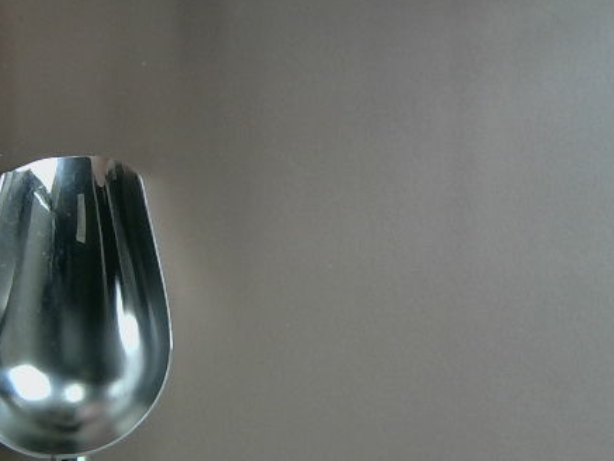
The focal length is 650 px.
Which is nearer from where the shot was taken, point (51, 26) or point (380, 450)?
point (51, 26)

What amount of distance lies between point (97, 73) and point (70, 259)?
10.0cm

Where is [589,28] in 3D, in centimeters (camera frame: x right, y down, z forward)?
(16.1, -11.5, 37.5)

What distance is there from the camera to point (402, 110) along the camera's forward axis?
363 millimetres

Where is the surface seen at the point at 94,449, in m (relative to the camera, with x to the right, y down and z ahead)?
(-0.097, 0.100, 0.296)

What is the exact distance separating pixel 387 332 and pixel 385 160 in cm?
9.5

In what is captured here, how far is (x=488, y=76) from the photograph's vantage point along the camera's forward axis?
368 millimetres

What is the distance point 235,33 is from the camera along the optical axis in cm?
35.1

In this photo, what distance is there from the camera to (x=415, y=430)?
366 mm

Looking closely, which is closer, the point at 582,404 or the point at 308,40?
the point at 308,40

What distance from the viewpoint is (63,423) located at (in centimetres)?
31.2

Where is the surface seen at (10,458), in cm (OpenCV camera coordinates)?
(-15.7, 12.1, 33.9)

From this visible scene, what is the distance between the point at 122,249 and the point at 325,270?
10.9 centimetres

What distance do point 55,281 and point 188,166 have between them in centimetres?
9.1

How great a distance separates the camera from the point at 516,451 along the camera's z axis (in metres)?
0.374

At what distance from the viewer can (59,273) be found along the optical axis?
12.68 inches

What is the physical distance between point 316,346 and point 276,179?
9.5cm

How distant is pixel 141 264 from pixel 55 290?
45mm

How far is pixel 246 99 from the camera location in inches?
13.85

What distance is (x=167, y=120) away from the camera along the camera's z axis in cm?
34.7

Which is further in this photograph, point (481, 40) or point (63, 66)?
point (481, 40)
